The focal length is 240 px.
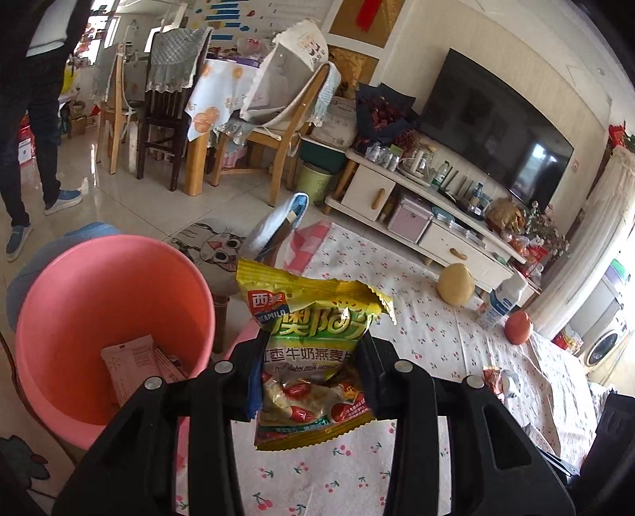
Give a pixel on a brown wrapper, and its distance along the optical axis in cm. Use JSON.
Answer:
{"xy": [131, 369], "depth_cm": 24.9}

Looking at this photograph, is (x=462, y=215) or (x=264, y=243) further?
(x=462, y=215)

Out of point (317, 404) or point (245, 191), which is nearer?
point (317, 404)

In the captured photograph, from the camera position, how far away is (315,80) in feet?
3.20

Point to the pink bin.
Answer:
(79, 285)

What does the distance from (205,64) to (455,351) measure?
53.52 inches

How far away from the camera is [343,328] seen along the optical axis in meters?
0.10

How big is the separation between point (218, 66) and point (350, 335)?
4.201 feet

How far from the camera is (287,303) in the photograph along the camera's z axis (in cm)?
9.4

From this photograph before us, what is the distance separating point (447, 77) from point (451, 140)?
1.477 ft

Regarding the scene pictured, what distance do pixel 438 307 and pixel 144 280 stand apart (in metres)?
0.47

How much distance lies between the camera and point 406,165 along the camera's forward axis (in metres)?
1.31

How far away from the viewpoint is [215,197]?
52.04 inches

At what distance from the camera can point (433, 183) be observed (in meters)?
1.44

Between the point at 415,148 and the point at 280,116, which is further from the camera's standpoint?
the point at 415,148

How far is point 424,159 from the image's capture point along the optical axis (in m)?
1.29

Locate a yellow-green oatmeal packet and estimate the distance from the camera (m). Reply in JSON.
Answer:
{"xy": [314, 337], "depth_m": 0.093}

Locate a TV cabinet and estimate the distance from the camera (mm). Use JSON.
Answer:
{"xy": [364, 192], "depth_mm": 1408}

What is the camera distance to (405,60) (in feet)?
3.70

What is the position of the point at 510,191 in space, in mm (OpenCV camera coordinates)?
(1429, -488, 1281)

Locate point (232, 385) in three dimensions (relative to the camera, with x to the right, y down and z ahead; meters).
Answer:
(-0.027, 0.042, 0.070)
